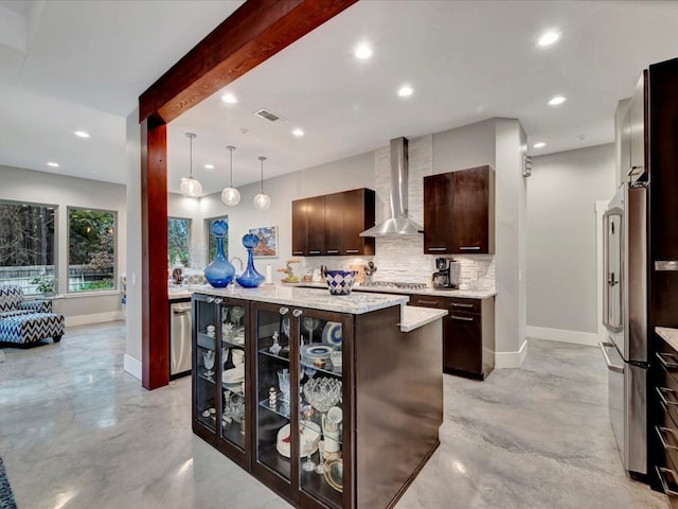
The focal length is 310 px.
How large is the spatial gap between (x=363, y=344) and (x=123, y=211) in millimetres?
7610

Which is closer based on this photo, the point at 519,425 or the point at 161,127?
the point at 519,425

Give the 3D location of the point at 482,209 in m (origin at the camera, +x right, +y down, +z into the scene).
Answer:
(1.70, -0.53, 3.69)

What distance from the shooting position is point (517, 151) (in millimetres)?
3775

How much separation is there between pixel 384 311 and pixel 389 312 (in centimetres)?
6

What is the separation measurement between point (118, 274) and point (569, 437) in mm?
8224

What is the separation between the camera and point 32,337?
4.62 meters

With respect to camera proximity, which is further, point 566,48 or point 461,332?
point 461,332

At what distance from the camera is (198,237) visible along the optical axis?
8.47 metres

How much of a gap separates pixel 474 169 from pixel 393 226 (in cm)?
121

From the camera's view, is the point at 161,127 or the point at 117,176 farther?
the point at 117,176

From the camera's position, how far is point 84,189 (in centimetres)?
659

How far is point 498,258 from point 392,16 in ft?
9.43

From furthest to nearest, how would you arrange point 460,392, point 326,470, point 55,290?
1. point 55,290
2. point 460,392
3. point 326,470

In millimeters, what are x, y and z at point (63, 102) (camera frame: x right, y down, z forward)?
(-2973, -1637, 3361)

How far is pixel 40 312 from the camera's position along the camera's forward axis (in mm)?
5223

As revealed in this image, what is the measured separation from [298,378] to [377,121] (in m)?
3.27

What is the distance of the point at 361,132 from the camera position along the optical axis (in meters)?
4.22

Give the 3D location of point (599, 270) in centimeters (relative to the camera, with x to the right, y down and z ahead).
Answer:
(381, 24, 457)

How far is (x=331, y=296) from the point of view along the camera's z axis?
1816 millimetres

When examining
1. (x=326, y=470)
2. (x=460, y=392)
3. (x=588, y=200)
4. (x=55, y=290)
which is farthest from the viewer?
(x=55, y=290)

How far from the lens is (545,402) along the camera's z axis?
2.87 meters

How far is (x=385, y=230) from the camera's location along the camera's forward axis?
4.33 m
